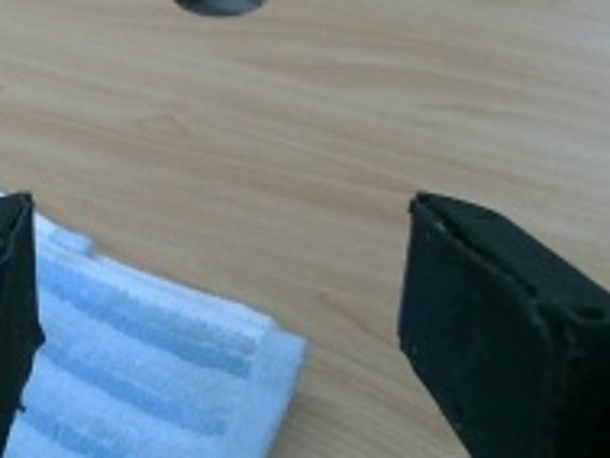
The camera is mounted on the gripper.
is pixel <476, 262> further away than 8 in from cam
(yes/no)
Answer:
no
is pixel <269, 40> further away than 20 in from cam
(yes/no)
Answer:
no
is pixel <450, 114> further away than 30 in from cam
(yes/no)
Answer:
no
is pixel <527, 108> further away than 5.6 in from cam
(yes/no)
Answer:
yes
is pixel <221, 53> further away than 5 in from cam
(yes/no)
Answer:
yes
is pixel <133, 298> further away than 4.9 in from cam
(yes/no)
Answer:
yes
